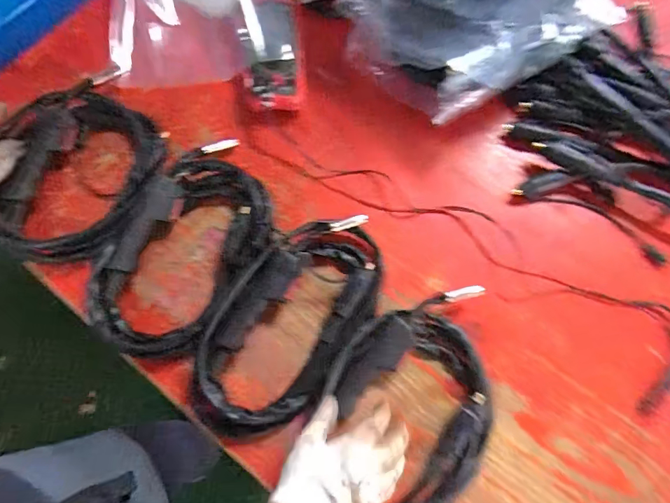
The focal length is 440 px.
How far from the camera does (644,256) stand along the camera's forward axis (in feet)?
2.162

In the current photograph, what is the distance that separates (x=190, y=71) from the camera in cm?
85.0

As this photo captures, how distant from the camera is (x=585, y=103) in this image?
71.2 cm

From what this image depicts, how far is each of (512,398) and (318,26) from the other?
680 mm

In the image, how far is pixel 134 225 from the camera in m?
0.687

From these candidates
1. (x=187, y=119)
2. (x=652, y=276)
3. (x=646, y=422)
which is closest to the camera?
(x=646, y=422)

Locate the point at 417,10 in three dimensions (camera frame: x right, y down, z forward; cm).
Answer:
(12.7, -36.8, 66.1)

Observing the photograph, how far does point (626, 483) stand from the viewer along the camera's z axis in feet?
1.884

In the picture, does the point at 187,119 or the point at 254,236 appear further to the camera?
the point at 187,119

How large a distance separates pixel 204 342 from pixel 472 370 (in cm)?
37.7

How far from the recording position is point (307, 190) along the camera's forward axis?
2.348ft

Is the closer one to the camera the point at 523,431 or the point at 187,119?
the point at 523,431

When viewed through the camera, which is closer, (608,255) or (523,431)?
(523,431)

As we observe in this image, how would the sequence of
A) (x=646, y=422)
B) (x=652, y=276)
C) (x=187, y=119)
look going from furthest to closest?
(x=187, y=119) → (x=652, y=276) → (x=646, y=422)

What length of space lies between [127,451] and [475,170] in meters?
0.693

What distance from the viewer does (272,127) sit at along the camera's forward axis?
0.736 meters

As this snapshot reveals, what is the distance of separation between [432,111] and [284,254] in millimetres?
321

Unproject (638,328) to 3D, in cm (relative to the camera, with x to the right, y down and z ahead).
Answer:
(45.8, 11.7, 62.7)

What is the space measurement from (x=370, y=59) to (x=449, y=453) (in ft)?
2.010

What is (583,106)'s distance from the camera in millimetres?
714

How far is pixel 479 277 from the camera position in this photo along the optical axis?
0.656m

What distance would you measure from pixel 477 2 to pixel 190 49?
0.509 m

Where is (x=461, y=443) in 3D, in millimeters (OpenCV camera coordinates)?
(168, 253, 566)
